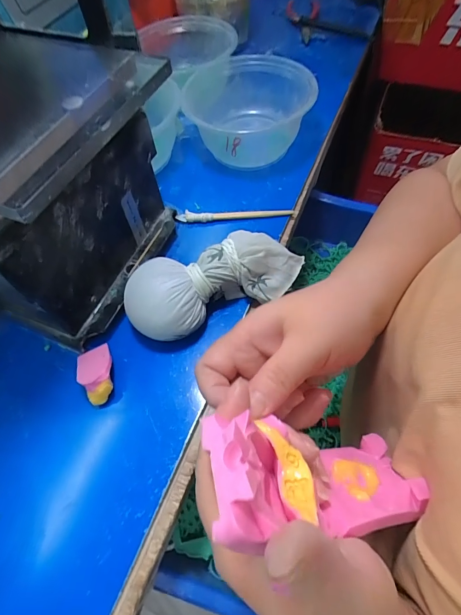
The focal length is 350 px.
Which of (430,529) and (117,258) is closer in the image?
(430,529)

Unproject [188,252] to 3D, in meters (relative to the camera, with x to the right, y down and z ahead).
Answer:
(-0.040, -0.053, 0.334)

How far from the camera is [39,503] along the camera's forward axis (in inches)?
9.07

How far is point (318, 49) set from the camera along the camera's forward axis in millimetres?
499

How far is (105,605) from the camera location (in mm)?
203

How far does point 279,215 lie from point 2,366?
0.278 metres

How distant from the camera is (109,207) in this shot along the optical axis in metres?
0.254

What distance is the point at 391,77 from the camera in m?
0.576

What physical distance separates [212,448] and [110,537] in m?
0.145

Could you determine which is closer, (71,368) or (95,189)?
(95,189)

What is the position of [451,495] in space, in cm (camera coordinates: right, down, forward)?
(10.4, 8.8, 16.3)

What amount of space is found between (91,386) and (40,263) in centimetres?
9.1

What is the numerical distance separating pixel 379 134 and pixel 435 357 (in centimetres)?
46.8

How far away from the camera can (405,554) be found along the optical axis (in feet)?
0.611

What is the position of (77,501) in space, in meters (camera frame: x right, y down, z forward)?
(-0.100, 0.128, 0.229)

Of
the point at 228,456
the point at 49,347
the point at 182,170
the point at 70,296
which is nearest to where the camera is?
the point at 228,456

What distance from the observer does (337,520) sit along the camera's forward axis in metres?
0.168

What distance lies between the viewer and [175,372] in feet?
0.880

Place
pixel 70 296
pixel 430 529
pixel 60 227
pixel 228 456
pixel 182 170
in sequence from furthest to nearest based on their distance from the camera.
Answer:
pixel 182 170, pixel 70 296, pixel 60 227, pixel 430 529, pixel 228 456

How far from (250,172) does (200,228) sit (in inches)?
3.62

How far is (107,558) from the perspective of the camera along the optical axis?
0.214m

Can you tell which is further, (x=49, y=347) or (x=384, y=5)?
(x=384, y=5)

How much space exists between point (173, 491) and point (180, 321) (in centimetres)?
11.6
